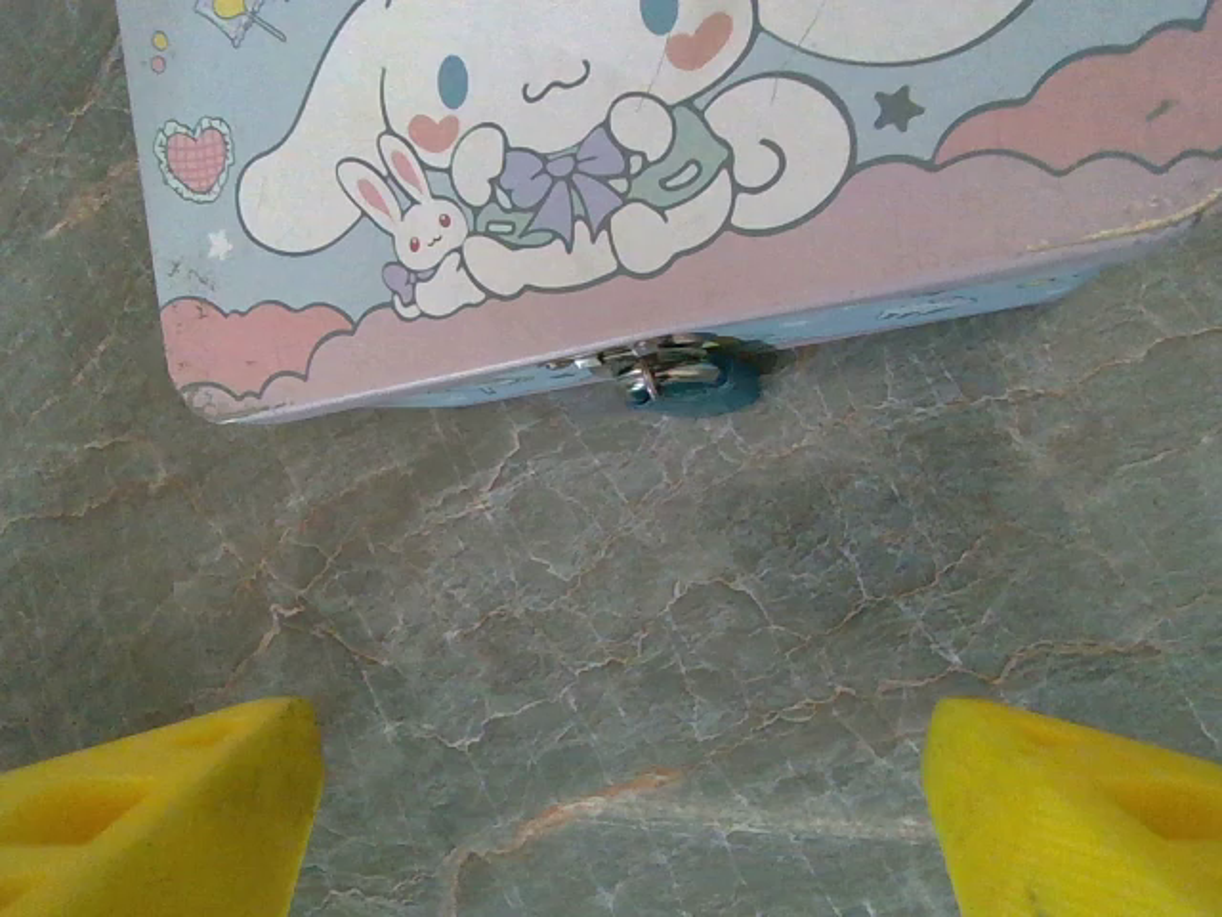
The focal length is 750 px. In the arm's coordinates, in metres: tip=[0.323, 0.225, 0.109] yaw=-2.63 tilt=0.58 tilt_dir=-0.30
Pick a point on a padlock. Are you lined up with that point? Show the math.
Padlock: pixel (692, 371)
Where the gripper would land: (779, 587)
Error right in the image ≈ -0.008 m
Error up in the image ≈ 0.049 m
Image right, in the arm's axes = (cos(yaw), sin(yaw)) = (cos(-2.63), sin(-2.63)) = (-0.872, -0.490)
Image up, in the arm's axes = (-sin(yaw), cos(yaw)) = (0.490, -0.872)
Move = error right × image right + error up × image up = -0.008 × (-0.872, -0.490) + 0.049 × (0.490, -0.872) = (0.031, -0.039) m
New position = tip + move = (0.323, 0.225) + (0.031, -0.039) = (0.354, 0.186) m
Length of the move = √(0.031² + (-0.039)²) = 0.050 m
Lined up (within 0.02 m)? 0.050 ≥ 0.02, so no
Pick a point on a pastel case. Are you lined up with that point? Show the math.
Pastel case: pixel (573, 191)
Where the gripper would land: (779, 587)
Error right in the image ≈ -0.014 m
Error up in the image ≈ 0.073 m
Image right, in the arm's axes = (cos(yaw), sin(yaw)) = (cos(-2.63), sin(-2.63)) = (-0.872, -0.490)
Image up, in the arm's axes = (-sin(yaw), cos(yaw)) = (0.490, -0.872)
Move = error right × image right + error up × image up = -0.014 × (-0.872, -0.490) + 0.073 × (0.490, -0.872) = (0.048, -0.057) m
New position = tip + move = (0.323, 0.225) + (0.048, -0.057) = (0.371, 0.168) m
Length of the move = √(0.048² + (-0.057)²) = 0.075 m
Lined up (within 0.02 m)? 0.075 ≥ 0.02, so no
